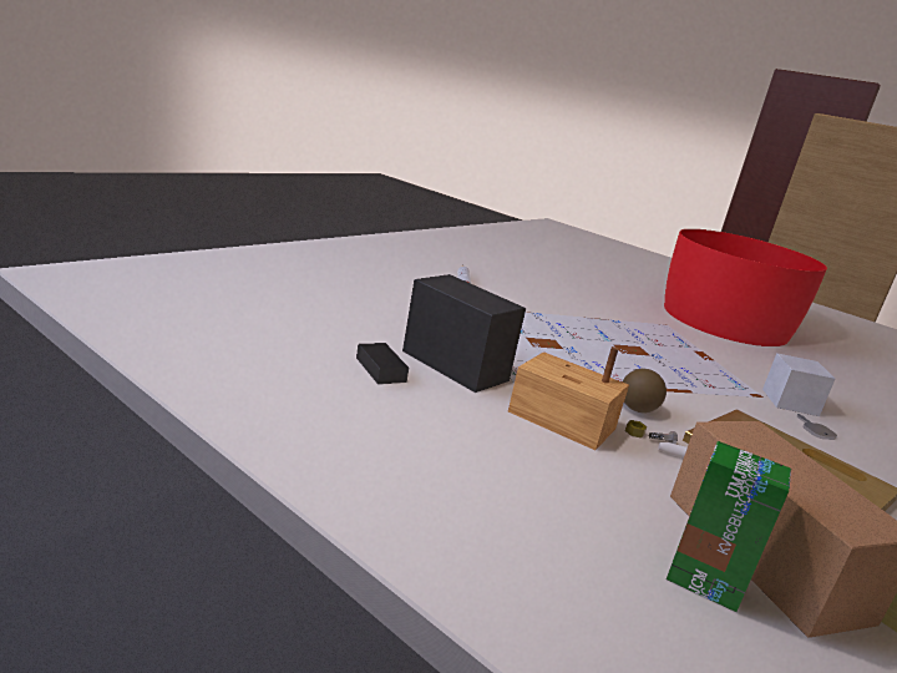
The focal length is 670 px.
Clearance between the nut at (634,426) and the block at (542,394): 0.8 cm
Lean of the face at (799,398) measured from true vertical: 0 deg
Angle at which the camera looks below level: 21 deg
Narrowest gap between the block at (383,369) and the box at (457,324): 2.7 cm
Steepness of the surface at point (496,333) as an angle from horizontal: 90 deg
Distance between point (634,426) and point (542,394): 9.3 cm
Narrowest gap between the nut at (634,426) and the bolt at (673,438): 0.4 cm
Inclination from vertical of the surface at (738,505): 0 deg
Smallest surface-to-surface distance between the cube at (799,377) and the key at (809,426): 1.0 cm
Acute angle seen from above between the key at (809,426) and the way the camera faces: 16 deg
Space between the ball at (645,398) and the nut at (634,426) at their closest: 2.3 cm
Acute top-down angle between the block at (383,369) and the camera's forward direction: 32 deg
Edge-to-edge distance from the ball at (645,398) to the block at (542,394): 3.6 cm
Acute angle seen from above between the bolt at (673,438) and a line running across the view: 6 deg
